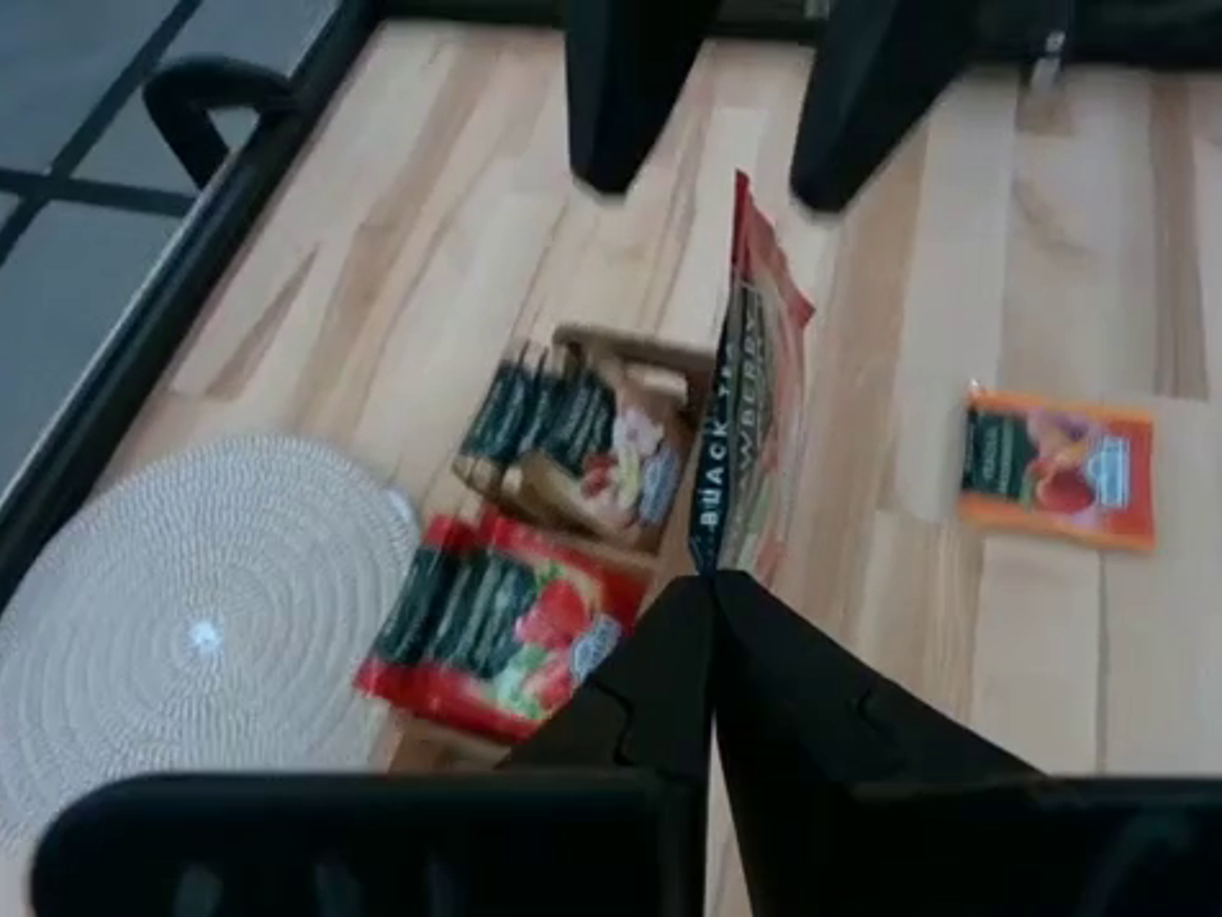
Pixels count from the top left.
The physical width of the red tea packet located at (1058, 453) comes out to 0.073 m.
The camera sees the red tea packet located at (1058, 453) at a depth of 0.346 m.
